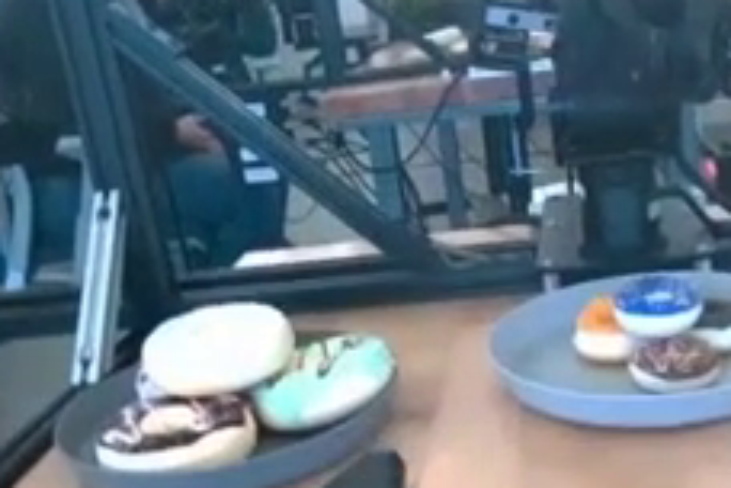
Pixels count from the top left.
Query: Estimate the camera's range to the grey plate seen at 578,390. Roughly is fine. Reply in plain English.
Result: Somewhere near 57 cm.
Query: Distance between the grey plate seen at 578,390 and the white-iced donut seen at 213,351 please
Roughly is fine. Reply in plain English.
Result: roughly 20 cm
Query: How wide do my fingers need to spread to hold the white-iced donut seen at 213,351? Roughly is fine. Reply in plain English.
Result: That'd be about 8 cm.
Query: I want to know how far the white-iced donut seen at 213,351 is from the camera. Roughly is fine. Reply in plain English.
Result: I'd estimate 57 cm.
